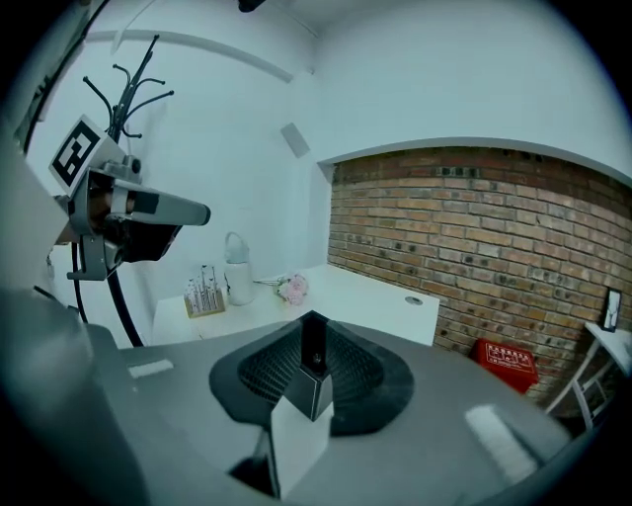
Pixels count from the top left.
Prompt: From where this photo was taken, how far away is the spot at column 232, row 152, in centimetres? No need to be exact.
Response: About 66 centimetres.

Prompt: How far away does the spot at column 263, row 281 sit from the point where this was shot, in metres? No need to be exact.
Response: About 0.53 metres from the camera.

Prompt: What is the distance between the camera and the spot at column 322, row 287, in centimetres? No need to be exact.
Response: It's about 55 centimetres away.

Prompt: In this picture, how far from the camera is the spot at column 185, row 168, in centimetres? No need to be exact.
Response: 52 centimetres or so.

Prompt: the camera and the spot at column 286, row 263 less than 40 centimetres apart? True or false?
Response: False

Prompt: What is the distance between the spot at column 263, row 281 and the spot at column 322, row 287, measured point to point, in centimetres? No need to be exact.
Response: About 22 centimetres, straight-line.

